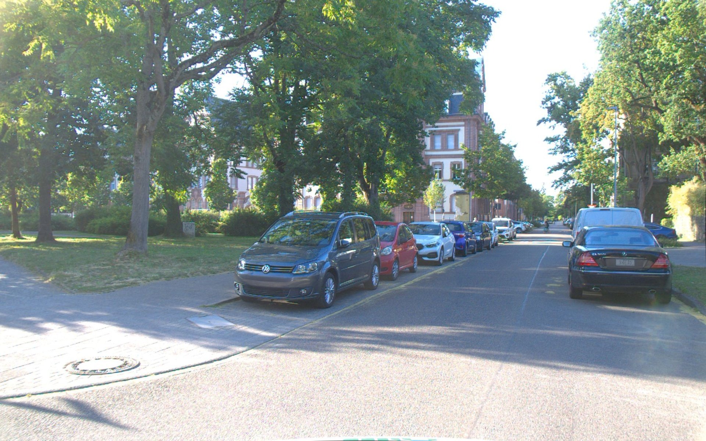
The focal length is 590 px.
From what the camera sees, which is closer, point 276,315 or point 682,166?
point 276,315

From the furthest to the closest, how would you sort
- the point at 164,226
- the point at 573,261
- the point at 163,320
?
the point at 164,226 > the point at 573,261 > the point at 163,320

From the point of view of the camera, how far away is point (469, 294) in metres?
12.5

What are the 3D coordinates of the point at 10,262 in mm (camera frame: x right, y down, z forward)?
(-11077, 1382, 18887)

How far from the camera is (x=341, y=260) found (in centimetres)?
1101

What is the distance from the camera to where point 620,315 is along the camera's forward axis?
969cm

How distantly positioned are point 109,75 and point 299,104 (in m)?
15.2

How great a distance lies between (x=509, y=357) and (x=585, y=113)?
67031 mm

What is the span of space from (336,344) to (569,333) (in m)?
3.20

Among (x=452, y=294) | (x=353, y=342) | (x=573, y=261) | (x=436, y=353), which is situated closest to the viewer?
(x=436, y=353)

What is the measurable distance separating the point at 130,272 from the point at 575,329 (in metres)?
10.5

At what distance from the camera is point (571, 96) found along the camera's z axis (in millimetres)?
78719

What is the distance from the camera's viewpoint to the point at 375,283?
1309 centimetres

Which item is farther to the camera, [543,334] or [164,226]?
[164,226]

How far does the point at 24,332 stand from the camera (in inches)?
323

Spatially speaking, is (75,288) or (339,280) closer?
(339,280)

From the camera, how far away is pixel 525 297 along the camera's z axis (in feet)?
39.1

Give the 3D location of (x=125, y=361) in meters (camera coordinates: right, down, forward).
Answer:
(-2.69, 1.58, 6.83)

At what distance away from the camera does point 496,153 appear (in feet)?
142

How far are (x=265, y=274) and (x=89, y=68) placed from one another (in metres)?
9.07

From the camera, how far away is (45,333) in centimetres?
820

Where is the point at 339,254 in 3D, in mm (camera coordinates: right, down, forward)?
(-364, 669, 11004)

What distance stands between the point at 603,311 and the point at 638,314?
0.57 m
